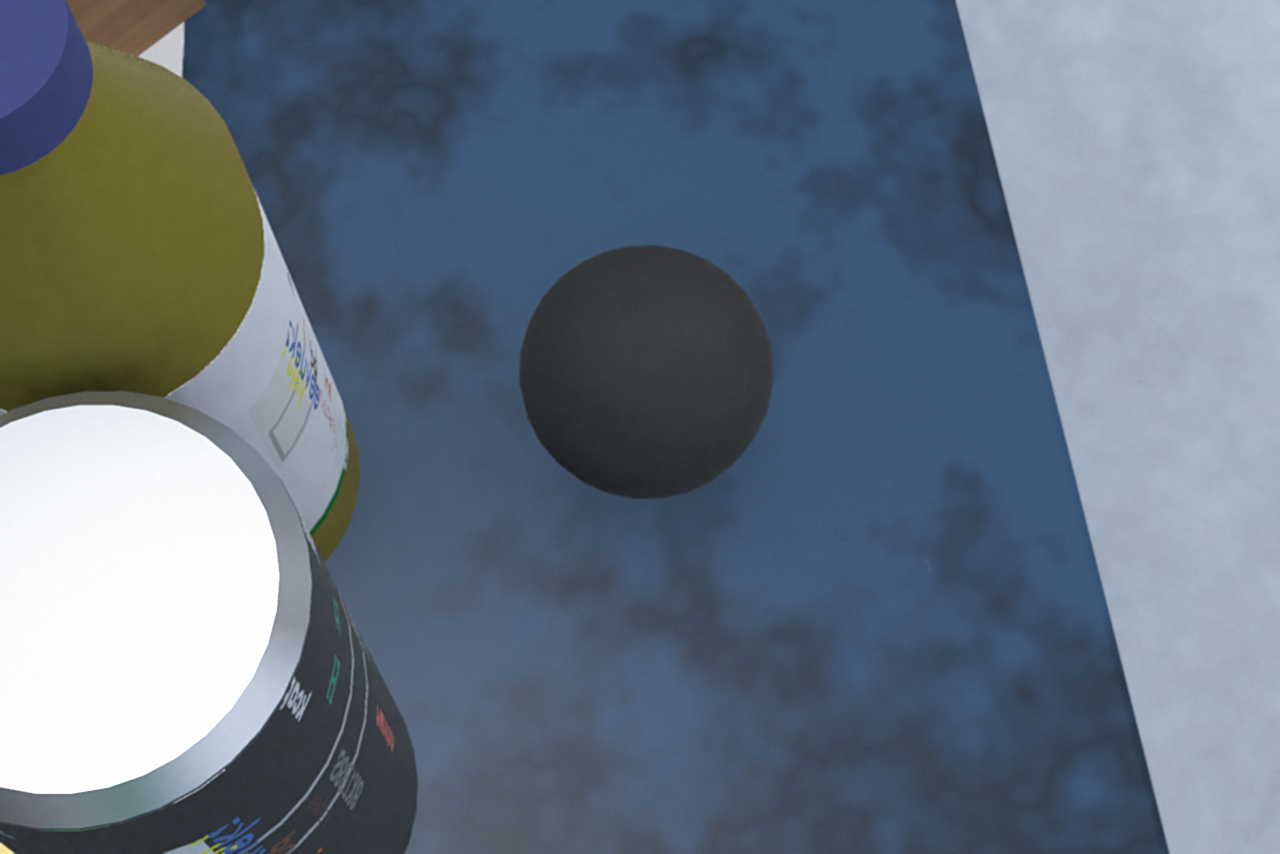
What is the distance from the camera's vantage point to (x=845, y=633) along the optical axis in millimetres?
462

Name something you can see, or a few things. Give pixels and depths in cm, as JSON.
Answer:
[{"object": "ball", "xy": [646, 371], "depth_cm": 43.4}]

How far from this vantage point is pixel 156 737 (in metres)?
0.333

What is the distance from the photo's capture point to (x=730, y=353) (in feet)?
1.443

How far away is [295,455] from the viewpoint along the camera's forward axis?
1.409 feet

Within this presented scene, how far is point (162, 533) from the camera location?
1.132ft

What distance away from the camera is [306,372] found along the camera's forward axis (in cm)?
42.3

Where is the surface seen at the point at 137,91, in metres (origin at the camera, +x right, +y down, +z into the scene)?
(-0.074, -0.049, 0.356)

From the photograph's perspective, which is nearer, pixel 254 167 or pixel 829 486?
pixel 829 486

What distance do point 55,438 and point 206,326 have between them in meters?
0.032

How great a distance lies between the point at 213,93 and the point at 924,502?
175mm

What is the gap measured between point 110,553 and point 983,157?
8.90 inches

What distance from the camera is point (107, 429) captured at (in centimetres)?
35.2

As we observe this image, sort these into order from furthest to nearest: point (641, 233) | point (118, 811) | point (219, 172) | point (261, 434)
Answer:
point (641, 233) > point (261, 434) > point (219, 172) > point (118, 811)

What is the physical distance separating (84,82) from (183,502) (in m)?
0.061

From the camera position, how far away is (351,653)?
37.8 cm

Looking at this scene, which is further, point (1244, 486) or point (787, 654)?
point (1244, 486)

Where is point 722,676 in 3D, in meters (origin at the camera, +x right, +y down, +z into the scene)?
(0.016, 0.047, 0.459)
